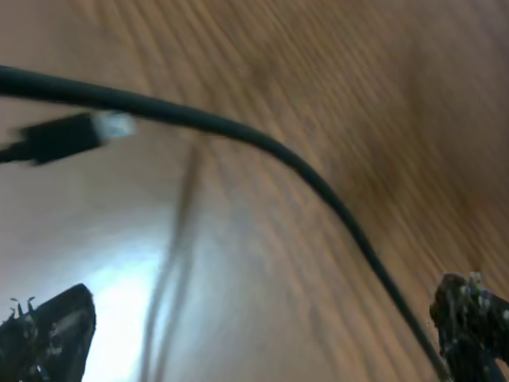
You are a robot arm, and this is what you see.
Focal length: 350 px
**Question:** Before I pick it up, is the small plug wider than 4.3 centimetres? Yes or no?
**Answer:** No

**Question:** What's the range from the camera to the small plug in centimetres? No need to be exact.
**Answer:** Somewhere near 24 centimetres.

